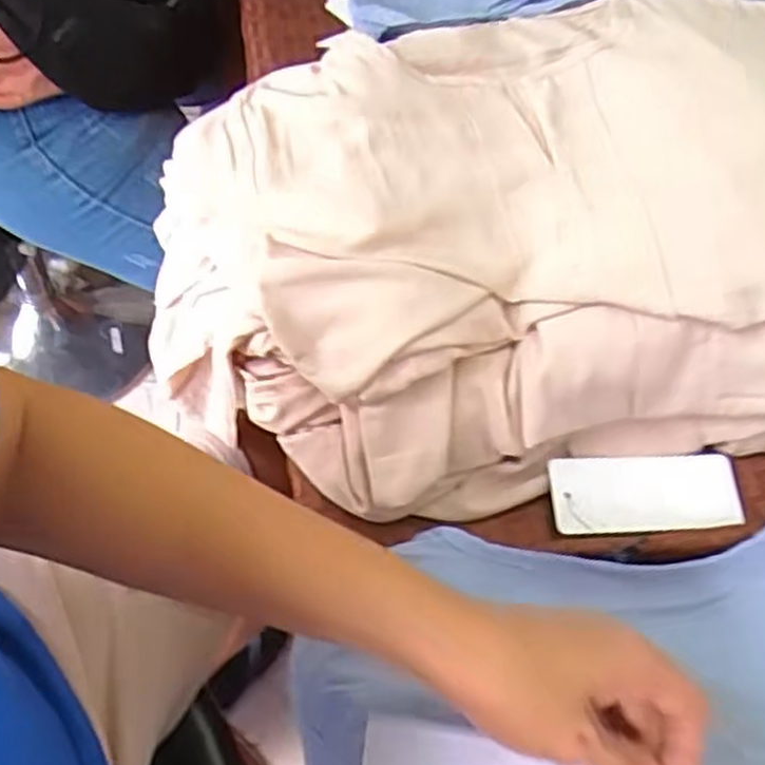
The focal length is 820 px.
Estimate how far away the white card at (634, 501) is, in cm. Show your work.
Opposite edges: (550, 498), (739, 492)
Physical span ≈ 11.8 cm
Span in pixels = √((739 − 550)² + (498 − 492)²) = 189 px
Distance from the camera = focal length × physical span ÷ span in pixels = 820 × 11.8 ÷ 189 = 51.2 cm
